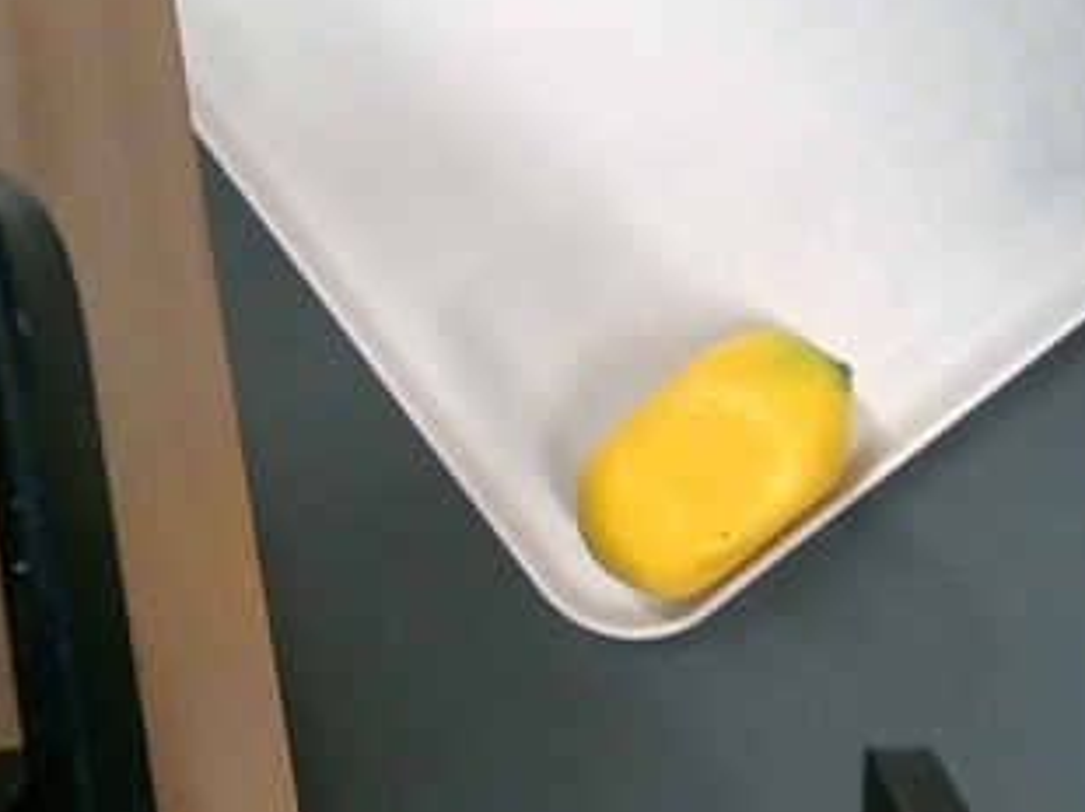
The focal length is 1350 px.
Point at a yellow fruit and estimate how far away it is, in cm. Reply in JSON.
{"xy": [736, 446], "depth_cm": 34.0}
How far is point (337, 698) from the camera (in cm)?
41.9
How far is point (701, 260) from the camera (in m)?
0.386
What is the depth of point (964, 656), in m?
0.367
